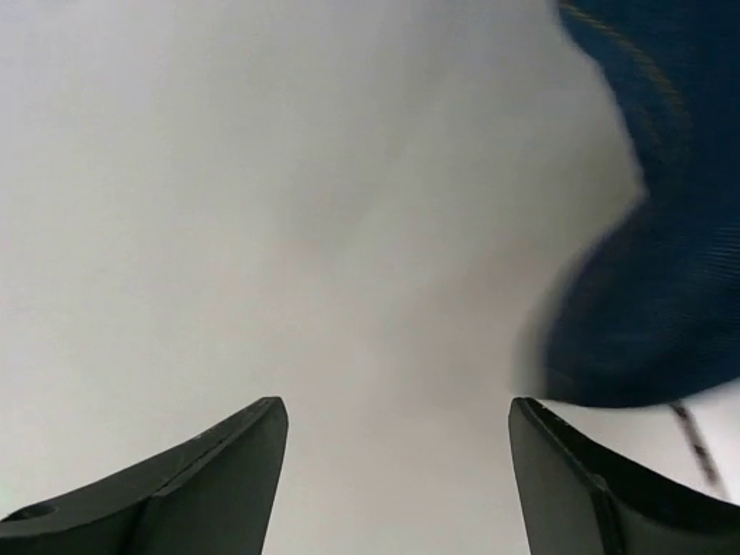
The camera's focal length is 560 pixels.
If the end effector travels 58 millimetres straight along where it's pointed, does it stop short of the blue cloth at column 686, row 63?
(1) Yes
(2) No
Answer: 1
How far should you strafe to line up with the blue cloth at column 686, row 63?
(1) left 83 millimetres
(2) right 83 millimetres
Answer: 2
